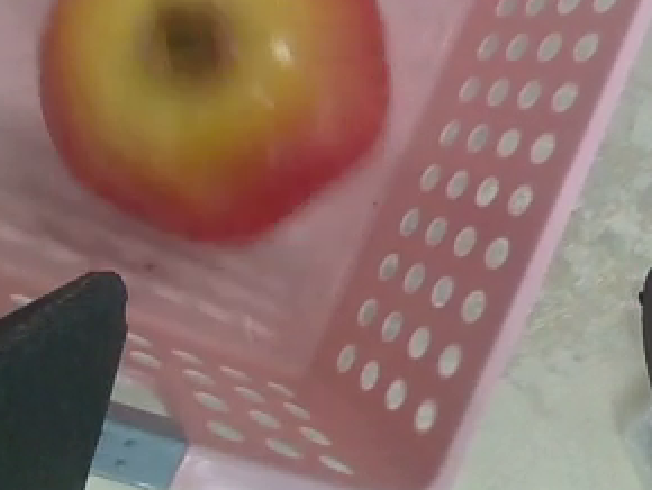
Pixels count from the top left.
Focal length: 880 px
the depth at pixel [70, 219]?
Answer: 25.1 centimeters.
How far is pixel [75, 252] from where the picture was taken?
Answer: 25.3 centimeters.
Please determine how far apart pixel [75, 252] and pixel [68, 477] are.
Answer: 12.7 centimeters.
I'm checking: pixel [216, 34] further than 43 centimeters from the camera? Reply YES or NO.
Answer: NO.
